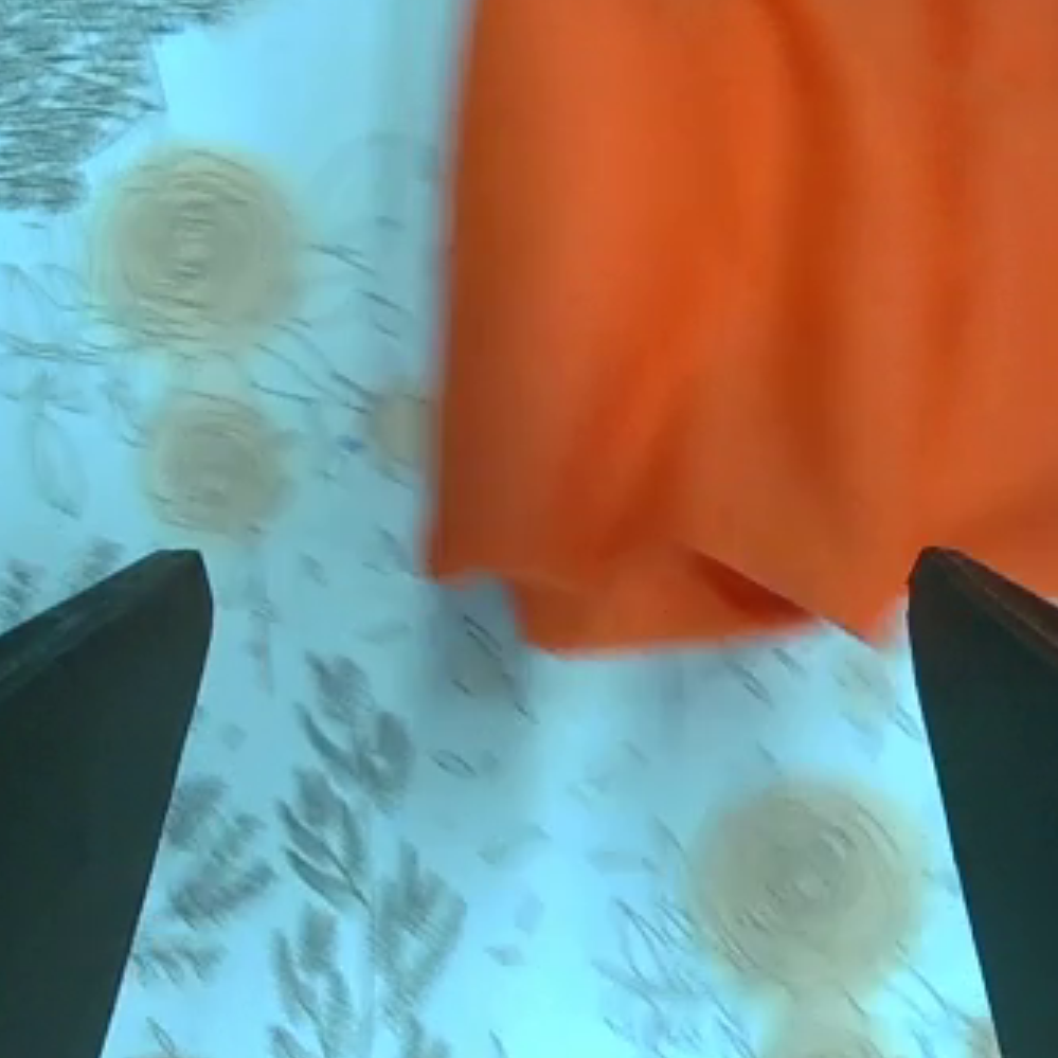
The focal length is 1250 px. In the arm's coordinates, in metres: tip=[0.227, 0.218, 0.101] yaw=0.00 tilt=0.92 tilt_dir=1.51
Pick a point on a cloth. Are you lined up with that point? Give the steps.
Cloth: pixel (1021, 128)
Going straight down, the gripper lands at: (535, 553)
Offset right in the picture ≈ 0.092 m
Offset up in the picture ≈ 0.078 m
Picture right, in the arm's axes = (cos(yaw), sin(yaw)) = (cos(0.00), sin(0.00)) = (1.000, 0.000)
Picture up, in the arm's axes = (-sin(yaw), cos(yaw)) = (0.000, 1.000)
Move = offset right * picture right + offset up * picture up = 0.092 * (1.000, 0.000) + 0.078 * (0.000, 1.000) = (0.092, 0.078) m
Goal = tip + move = (0.227, 0.218) + (0.092, 0.078) = (0.319, 0.296) m
Length of the move = sqrt(0.092^2 + 0.078^2) = 0.121 m
Lined up (within 0.02 m)? 0.121 >= 0.02, so no
